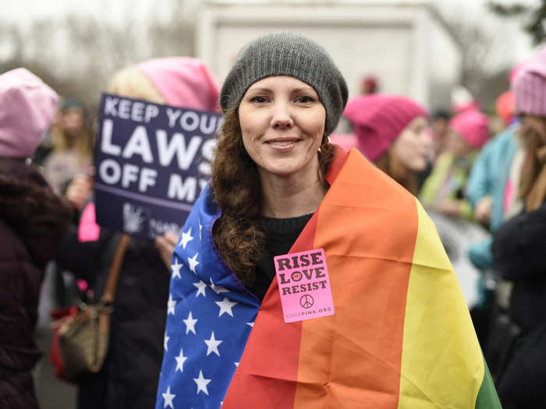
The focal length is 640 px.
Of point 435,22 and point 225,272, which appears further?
point 435,22

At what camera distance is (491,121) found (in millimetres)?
10562

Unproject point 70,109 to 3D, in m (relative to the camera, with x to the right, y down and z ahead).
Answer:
(-2.30, -1.08, 7.25)

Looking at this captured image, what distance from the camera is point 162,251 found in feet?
9.64

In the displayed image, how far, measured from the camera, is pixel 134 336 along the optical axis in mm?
3057

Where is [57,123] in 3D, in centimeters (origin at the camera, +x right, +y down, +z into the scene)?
(-245, -92, 724)

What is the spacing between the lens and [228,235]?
2.15 metres

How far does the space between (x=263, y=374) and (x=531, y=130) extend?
6.71 ft

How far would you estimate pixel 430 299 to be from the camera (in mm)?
1925

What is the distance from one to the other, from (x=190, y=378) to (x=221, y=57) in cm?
608

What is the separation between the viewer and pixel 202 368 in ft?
7.02

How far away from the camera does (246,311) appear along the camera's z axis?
2088 mm

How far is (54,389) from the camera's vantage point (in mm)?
5887

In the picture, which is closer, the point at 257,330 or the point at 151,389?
the point at 257,330

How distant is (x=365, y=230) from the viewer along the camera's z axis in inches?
77.0

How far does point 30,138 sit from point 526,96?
2.34m

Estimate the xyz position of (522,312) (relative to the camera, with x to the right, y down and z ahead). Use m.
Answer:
(1.14, 0.49, 2.91)

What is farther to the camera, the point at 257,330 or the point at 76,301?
the point at 76,301

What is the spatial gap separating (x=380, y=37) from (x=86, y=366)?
18.1 feet

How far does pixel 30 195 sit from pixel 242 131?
3.53ft

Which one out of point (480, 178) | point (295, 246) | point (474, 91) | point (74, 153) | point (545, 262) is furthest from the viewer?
point (474, 91)

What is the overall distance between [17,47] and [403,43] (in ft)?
14.6

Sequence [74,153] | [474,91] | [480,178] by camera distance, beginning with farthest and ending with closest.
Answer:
[474,91] → [74,153] → [480,178]
